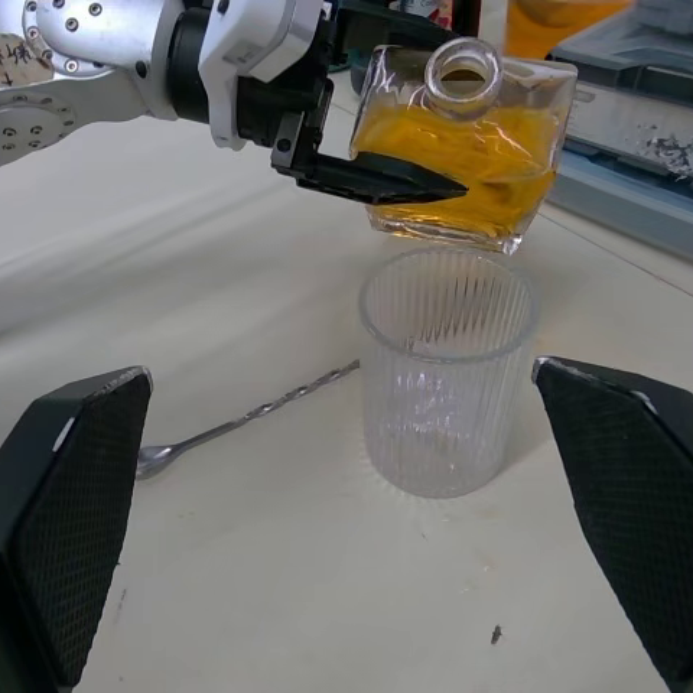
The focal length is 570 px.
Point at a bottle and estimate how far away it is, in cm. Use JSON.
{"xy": [478, 116], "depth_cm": 23.8}
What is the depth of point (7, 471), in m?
0.064
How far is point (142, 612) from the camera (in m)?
0.232
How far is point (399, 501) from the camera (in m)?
0.260
